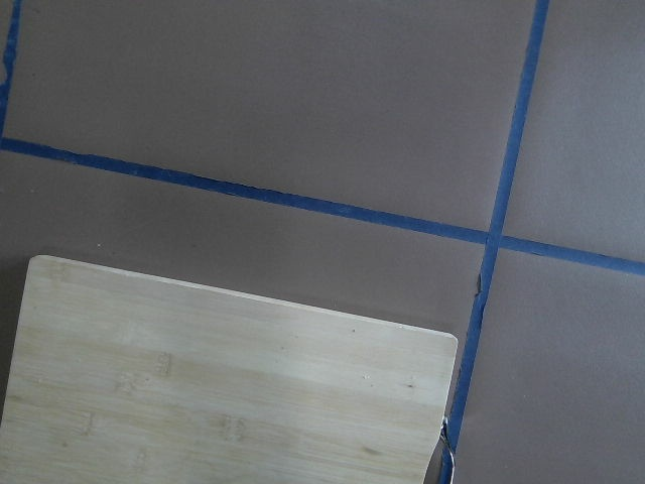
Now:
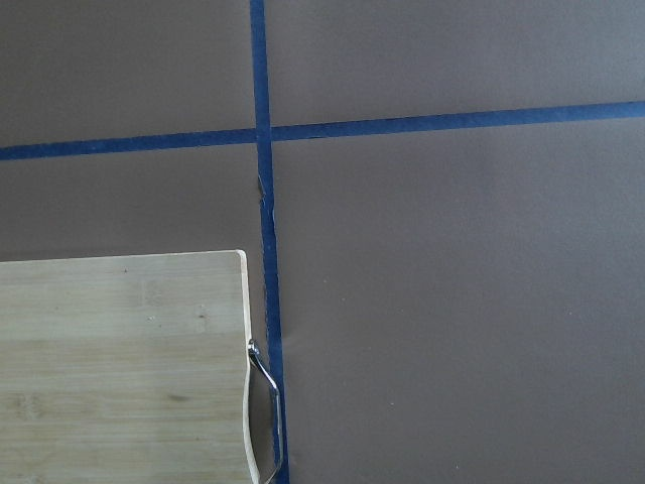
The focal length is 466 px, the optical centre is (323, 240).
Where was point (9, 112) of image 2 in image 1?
[272, 158]
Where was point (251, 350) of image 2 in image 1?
[444, 424]
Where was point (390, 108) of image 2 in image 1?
[604, 246]
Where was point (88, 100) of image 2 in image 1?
[348, 167]
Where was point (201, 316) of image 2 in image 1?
[410, 385]
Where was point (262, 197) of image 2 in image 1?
[479, 292]
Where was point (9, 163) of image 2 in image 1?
[260, 204]
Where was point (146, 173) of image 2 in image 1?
[383, 246]
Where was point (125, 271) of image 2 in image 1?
[351, 330]
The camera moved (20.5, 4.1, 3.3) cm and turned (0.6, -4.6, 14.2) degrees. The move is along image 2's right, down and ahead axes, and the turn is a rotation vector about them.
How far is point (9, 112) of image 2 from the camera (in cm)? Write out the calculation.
In image 1: (272, 158)
Lens distortion: small
Without the rotation = (272, 158) rotated by (-0.6, 4.6, -14.2) degrees = (292, 174)
Parallax in x = 292 - 9 = 283 px
Pixels from centre = 292 - 323 = -31 px
Depth = (focal length * move right - pixels from centre * move ahead) / parallax = (466 * 20.5 - (-31) * 3.3) / 283 = (9553 - (-102.3)) / 283 = 9655.3 / 283 = 34.1 cm
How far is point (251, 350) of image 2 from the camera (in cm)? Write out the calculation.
In image 1: (444, 424)
Lens distortion: small
Without the rotation = (444, 424) rotated by (-0.6, 4.6, -14.2) degrees = (529, 394)
Parallax in x = 529 - 251 = 278 px
Pixels from centre = 529 - 323 = 206 px
Depth = (focal length * move right - pixels from centre * move ahead) / parallax = (466 * 20.5 - 206 * 3.3) / 278 = (9553 - 679.8) / 278 = 8873.2 / 278 = 31.9 cm
